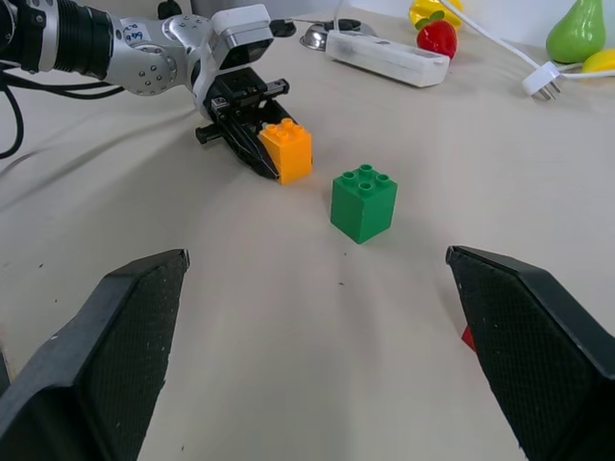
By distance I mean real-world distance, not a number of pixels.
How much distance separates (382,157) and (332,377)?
0.22m

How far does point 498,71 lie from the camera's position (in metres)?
0.52

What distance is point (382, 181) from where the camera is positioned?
0.818 feet

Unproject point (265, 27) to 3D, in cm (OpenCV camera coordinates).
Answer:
(-2.8, -15.8, 29.3)

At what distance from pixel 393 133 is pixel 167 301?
34.5 centimetres

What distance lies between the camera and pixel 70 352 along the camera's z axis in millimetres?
57

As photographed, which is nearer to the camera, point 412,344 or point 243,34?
point 412,344

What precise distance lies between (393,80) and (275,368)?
1.434 ft

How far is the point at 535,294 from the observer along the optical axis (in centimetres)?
6.9

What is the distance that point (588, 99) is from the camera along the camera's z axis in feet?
1.42

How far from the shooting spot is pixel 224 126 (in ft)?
1.12

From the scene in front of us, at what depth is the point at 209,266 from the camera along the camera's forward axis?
25.2 cm

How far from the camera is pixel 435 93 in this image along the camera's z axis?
0.47 meters

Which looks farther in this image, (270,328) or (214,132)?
(214,132)

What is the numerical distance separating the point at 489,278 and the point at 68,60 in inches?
13.79

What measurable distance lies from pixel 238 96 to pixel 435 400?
0.27m

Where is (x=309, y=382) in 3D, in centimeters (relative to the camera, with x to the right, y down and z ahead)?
(0.4, 7.7, 18.9)

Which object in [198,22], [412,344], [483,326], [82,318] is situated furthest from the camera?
[198,22]

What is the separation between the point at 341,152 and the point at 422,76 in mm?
201

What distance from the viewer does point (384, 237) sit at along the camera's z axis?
26.7 cm

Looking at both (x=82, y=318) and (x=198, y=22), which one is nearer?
(x=82, y=318)

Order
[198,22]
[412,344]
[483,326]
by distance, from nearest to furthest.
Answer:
1. [483,326]
2. [412,344]
3. [198,22]

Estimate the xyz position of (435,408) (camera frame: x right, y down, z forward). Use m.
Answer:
(0.063, 0.084, 0.175)
